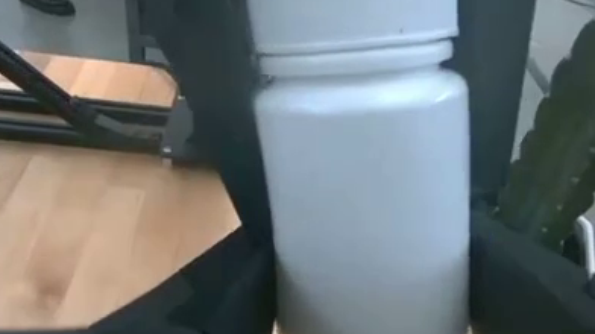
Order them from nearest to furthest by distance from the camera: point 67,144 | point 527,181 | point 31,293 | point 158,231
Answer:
point 527,181, point 31,293, point 158,231, point 67,144

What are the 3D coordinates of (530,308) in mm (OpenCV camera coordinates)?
(36, 22, 73)

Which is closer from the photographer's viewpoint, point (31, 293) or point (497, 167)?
point (497, 167)

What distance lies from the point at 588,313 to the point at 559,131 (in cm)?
31.1

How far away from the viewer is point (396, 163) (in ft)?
0.252

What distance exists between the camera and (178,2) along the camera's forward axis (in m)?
0.079

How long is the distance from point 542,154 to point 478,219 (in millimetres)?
293

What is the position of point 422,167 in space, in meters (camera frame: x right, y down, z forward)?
(0.020, 0.000, 0.078)

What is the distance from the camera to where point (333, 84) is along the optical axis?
0.252ft

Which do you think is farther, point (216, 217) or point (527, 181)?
point (216, 217)

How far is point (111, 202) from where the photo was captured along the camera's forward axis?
1.873 feet

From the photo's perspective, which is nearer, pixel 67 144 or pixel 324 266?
pixel 324 266

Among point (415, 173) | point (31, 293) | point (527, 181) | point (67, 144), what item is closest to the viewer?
point (415, 173)

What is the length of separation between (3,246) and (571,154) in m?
0.531

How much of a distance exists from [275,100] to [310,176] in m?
0.014

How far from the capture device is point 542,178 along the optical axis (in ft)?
1.186

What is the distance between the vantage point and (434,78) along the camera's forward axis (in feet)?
0.256

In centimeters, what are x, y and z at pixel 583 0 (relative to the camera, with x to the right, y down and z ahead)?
(230.0, -133.2, 379.9)

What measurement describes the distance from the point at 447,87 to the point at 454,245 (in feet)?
0.093

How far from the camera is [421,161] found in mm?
78

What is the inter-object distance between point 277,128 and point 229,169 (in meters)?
0.012

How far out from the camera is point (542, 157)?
0.354m

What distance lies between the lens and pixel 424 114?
7.6cm
